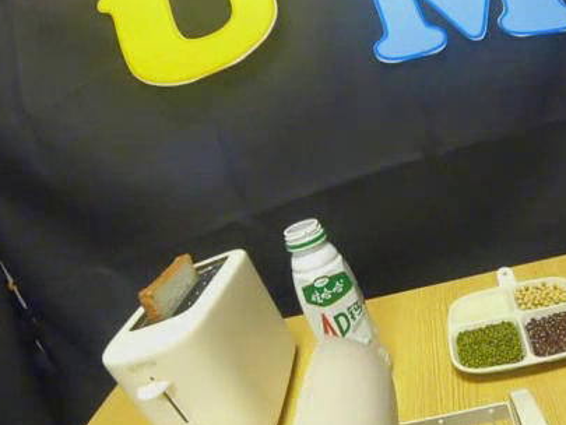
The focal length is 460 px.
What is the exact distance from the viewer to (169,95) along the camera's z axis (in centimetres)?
75.2

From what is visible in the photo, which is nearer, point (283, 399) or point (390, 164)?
point (283, 399)

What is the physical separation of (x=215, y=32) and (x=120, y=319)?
63.8 centimetres

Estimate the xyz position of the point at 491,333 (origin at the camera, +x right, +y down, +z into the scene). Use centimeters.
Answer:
(20.6, 13.4, 40.5)

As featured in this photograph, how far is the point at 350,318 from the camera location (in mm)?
407

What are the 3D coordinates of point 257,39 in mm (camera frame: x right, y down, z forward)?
(-56, -324, 699)

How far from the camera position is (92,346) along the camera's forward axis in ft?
3.003

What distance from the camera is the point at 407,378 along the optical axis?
417 millimetres

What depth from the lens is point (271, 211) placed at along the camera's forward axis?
2.471 feet

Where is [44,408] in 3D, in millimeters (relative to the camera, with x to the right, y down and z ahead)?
(-592, 462, 875)

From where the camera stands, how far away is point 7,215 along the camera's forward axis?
2.883 feet

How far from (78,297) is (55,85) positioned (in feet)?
1.612

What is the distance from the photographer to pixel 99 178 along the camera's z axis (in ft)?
2.666

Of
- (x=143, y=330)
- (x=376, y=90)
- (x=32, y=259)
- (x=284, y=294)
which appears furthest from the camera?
(x=32, y=259)

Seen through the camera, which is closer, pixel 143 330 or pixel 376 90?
pixel 143 330

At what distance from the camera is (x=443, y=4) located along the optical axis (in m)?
0.623

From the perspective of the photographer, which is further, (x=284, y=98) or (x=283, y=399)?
(x=284, y=98)

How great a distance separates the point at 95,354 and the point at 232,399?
67.4 centimetres

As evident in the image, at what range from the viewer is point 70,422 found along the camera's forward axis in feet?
3.039

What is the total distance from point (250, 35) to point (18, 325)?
2.727ft

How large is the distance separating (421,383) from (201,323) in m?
0.220

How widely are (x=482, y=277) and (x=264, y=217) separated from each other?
36.4cm

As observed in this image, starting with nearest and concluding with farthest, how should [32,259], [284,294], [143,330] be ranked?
[143,330]
[284,294]
[32,259]
